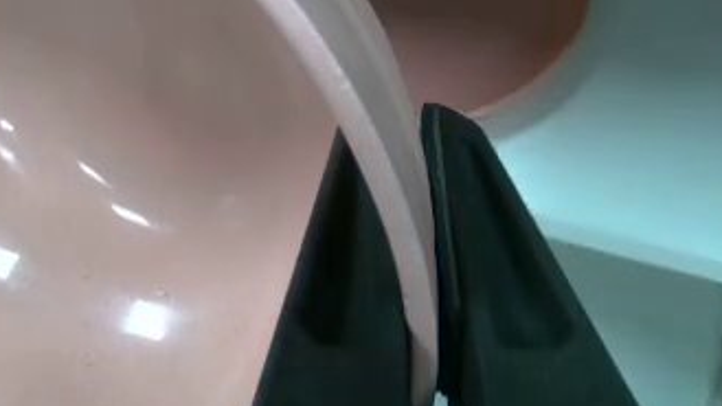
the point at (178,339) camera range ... 15.6 cm
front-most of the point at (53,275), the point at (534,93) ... the point at (53,275)
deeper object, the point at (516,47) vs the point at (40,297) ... the point at (516,47)
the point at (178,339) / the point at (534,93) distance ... 21.9 cm
